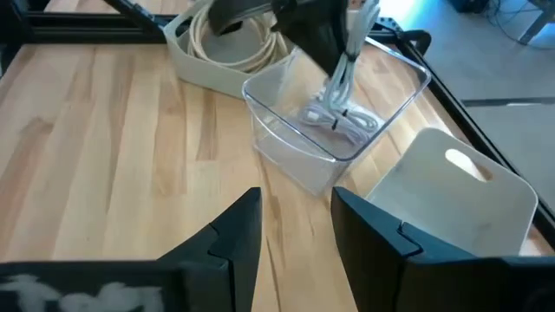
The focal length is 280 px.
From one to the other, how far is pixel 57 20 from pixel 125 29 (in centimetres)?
11.8

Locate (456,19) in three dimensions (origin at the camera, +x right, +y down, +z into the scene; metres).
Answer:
(1.752, -1.307, 2.701)

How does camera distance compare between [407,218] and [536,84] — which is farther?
[536,84]

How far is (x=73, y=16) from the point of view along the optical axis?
0.510 meters

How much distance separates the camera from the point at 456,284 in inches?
1.76

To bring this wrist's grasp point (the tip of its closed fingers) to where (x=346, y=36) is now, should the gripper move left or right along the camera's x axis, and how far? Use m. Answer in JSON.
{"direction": "right", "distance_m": 0.052}

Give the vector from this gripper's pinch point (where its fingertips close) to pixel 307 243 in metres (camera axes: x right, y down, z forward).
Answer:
(0.026, 0.083, 0.216)

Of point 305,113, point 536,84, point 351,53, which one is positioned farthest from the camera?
point 536,84

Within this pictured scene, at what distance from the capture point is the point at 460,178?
363 mm

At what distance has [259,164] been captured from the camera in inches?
15.17

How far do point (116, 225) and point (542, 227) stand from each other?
1.738ft

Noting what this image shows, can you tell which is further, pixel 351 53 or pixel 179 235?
pixel 179 235

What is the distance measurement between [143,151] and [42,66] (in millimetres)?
257

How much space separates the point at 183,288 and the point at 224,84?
436 millimetres

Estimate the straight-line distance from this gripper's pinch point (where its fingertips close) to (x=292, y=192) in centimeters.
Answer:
25.7

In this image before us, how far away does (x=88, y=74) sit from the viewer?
0.456 meters

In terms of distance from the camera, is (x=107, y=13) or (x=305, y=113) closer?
(x=305, y=113)

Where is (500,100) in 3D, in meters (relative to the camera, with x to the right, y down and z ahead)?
(1.593, -0.379, 1.974)

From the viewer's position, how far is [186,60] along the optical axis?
0.434 m

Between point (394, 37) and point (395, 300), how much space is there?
2.199 ft

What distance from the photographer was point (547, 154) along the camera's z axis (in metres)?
1.690

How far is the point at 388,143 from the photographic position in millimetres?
437

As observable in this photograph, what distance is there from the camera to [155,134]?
396 millimetres

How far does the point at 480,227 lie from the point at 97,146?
50.0 centimetres

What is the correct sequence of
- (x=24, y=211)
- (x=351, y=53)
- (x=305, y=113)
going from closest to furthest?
(x=351, y=53) → (x=24, y=211) → (x=305, y=113)

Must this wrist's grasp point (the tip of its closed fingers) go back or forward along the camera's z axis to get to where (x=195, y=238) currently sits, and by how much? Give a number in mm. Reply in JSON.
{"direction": "back", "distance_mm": 42}

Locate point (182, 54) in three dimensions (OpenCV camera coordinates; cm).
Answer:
(-14.0, -15.2, 42.6)
